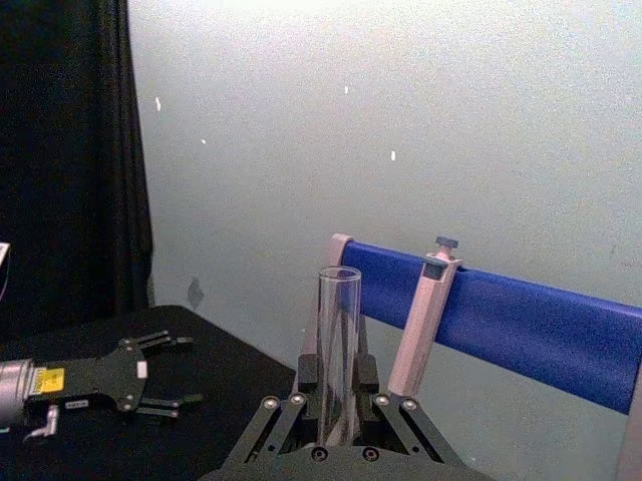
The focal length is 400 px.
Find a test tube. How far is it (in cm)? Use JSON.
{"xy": [339, 281], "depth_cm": 13.9}
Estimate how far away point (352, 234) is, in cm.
54.8
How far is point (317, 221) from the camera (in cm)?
59.0
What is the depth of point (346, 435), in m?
0.14
